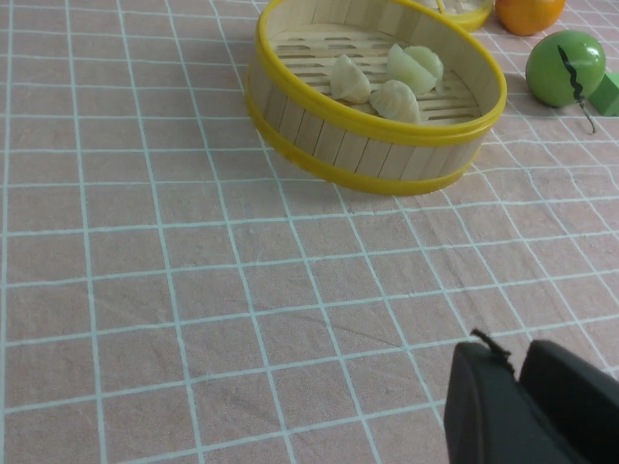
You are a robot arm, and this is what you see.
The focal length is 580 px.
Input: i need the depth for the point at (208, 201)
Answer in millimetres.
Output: The camera is 431mm from the point at (208, 201).
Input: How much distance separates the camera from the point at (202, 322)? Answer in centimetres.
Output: The point at (202, 322) sits about 36.0cm away.
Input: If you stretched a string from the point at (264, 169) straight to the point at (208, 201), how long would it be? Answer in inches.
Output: approx 2.5in
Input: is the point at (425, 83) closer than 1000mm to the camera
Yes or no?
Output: Yes
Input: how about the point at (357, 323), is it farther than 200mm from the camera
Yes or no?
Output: Yes
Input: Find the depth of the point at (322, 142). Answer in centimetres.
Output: It's about 45.4cm away.
